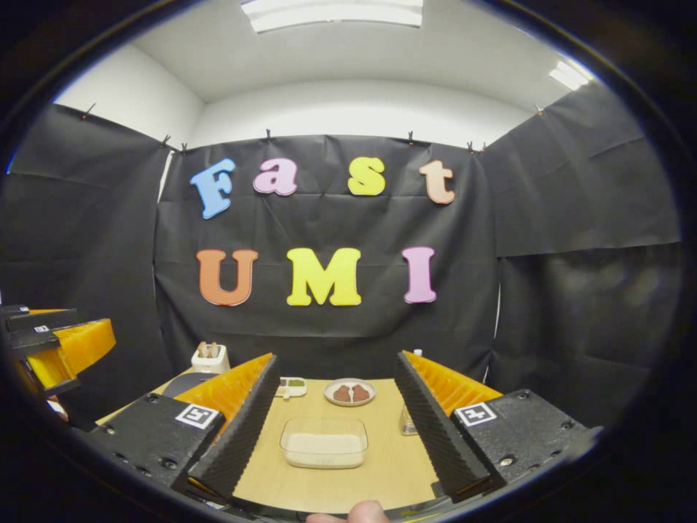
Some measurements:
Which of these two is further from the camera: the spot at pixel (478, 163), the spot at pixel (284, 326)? spot at pixel (478, 163)
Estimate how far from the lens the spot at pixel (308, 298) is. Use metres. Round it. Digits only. 1.11
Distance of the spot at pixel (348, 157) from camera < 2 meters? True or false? true
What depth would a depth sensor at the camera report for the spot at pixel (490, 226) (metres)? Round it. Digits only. 1.21
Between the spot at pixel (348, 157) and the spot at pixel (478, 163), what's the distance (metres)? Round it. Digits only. 0.92
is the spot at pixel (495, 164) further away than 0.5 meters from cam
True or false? true
